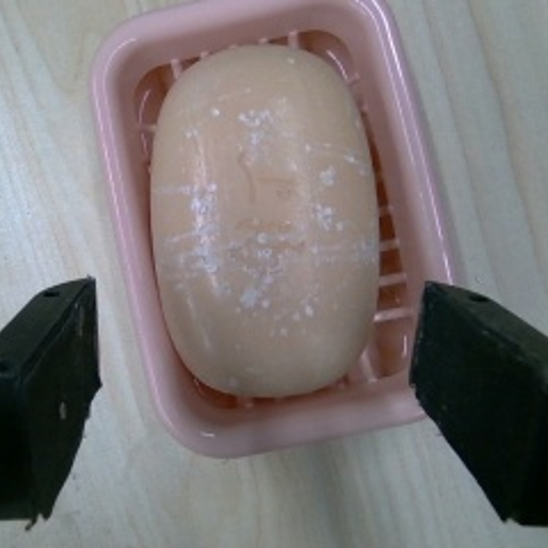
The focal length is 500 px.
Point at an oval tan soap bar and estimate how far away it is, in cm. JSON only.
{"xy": [263, 186], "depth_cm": 11.9}
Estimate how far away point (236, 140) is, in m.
0.120
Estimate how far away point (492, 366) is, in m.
0.074
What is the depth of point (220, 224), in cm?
12.0
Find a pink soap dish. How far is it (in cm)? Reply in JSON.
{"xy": [222, 425], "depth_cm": 13.0}
